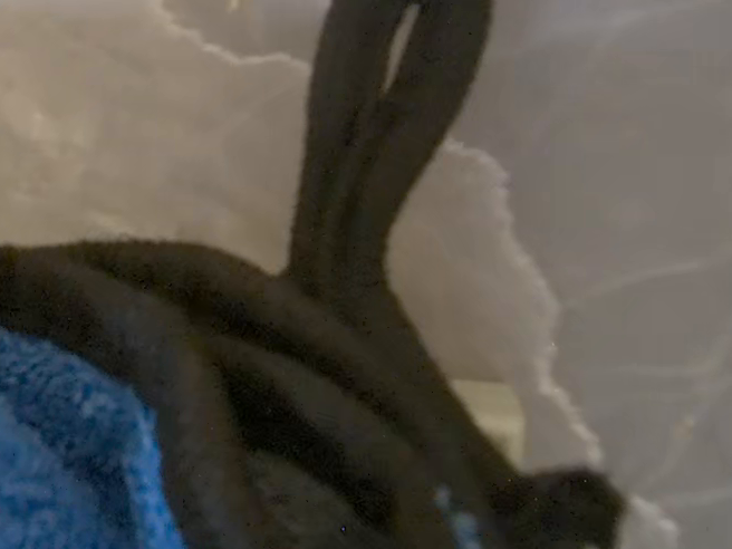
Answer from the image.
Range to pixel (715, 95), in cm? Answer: 10.3 cm
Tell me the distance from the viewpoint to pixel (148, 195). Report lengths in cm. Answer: 10.7 cm
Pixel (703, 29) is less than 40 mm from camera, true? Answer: no
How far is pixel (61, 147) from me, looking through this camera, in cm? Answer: 10.7 cm
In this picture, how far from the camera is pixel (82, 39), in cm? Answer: 10.6 cm
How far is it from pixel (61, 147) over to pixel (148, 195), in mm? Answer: 16 mm
